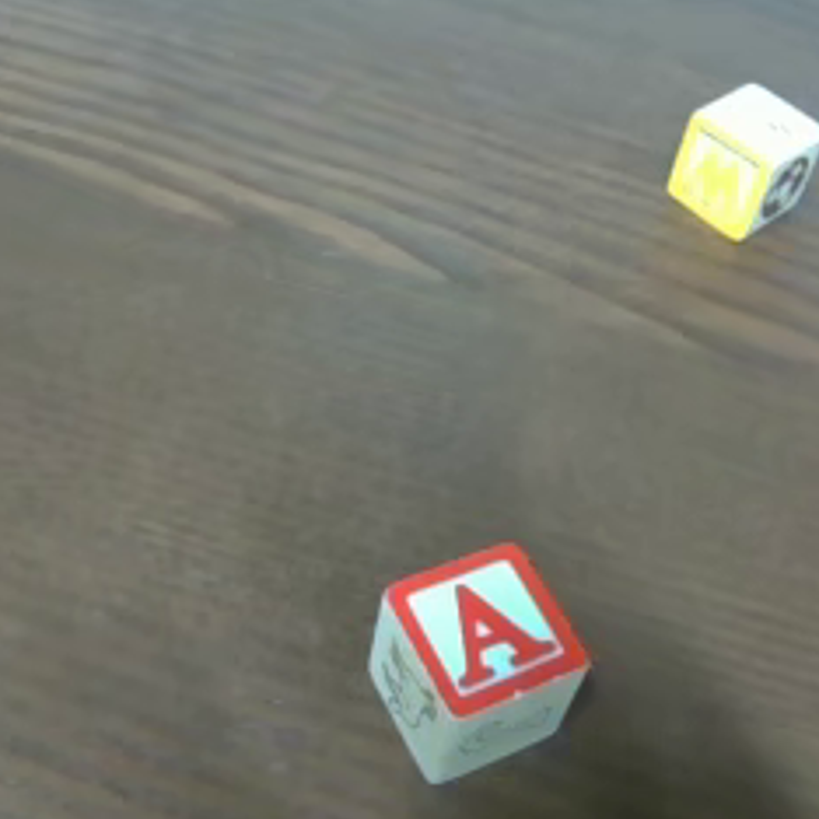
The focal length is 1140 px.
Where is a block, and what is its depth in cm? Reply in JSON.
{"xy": [477, 666], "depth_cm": 20.5}
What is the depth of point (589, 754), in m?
0.231
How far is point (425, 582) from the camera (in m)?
0.214
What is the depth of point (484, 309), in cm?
30.6
